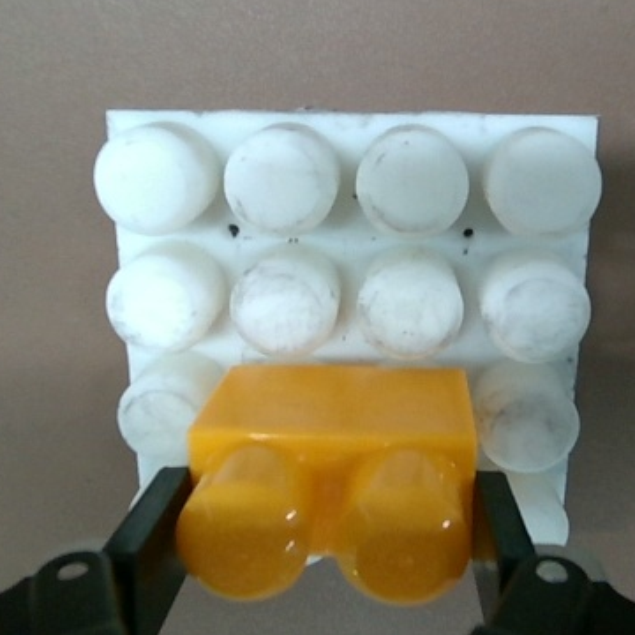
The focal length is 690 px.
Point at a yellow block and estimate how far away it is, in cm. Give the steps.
Position in the image: (344, 463)
Endpoints: (196, 480), (471, 486)
Size in the image = sqrt((471 - 196)**2 + (486 - 480)**2) = 275 px
Physical size ~ 5.8 cm
Depth = focal length * physical size / size in the image = 690 * 5.8 / 275 = 14.6 cm
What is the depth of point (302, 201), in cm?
16.9
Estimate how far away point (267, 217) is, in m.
0.170
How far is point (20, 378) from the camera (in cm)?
20.5
